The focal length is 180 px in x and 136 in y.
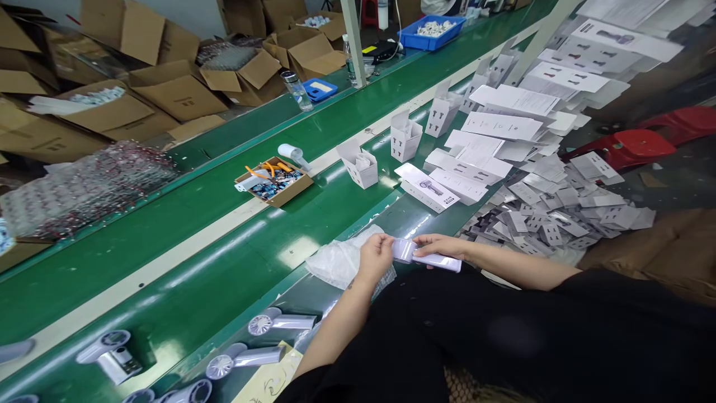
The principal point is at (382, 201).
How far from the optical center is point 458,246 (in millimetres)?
358

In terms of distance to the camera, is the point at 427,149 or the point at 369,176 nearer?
the point at 369,176

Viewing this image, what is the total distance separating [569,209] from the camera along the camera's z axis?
4.506 ft

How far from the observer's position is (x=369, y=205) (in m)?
0.69

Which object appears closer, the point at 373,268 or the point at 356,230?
the point at 373,268

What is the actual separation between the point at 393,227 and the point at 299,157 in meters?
0.48

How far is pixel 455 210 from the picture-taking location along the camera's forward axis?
2.168ft

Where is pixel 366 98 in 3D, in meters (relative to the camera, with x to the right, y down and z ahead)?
(-0.091, -0.800, 1.031)

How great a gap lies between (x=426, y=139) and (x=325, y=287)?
90.5cm

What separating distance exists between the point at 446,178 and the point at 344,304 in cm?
54.4

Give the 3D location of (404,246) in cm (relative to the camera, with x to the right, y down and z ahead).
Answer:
(5.2, 13.9, 41.0)

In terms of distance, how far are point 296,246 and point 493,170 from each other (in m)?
0.72

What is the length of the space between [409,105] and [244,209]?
0.97 metres

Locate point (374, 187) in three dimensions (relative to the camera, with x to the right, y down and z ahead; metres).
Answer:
(-0.030, -0.076, 0.739)

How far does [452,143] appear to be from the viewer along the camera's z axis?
0.59 metres

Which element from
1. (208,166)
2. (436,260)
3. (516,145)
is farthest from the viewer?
(208,166)

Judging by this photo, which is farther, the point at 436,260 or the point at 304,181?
the point at 304,181

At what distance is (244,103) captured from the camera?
204.6cm

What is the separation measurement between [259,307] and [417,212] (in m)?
0.61

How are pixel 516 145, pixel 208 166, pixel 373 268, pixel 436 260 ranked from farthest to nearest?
pixel 208 166 > pixel 516 145 > pixel 436 260 > pixel 373 268

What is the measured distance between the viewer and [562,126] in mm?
519

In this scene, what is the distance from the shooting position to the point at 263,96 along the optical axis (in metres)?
1.88

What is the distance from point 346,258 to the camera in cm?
50.5
